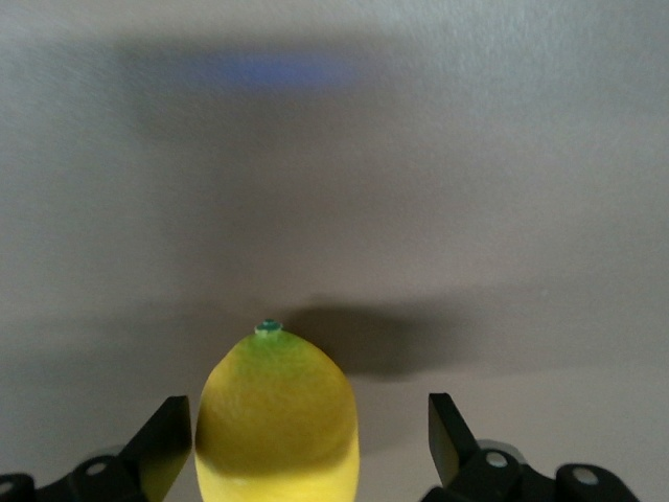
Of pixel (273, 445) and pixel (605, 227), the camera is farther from pixel (605, 227).
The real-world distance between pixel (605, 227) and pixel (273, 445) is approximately 13.6 centimetres.
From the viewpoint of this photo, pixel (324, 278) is 15.7 centimetres away.
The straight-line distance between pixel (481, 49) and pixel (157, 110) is 10.5 centimetres.
